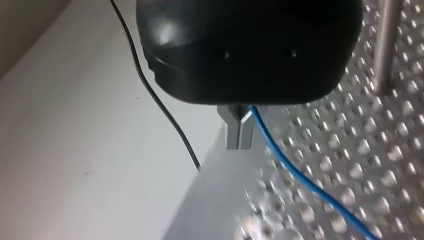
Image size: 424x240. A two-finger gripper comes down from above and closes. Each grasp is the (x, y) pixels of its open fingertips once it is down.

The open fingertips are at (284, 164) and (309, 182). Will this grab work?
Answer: No

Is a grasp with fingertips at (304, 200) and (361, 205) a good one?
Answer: No

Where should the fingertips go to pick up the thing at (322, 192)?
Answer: [[277, 188], [316, 159]]

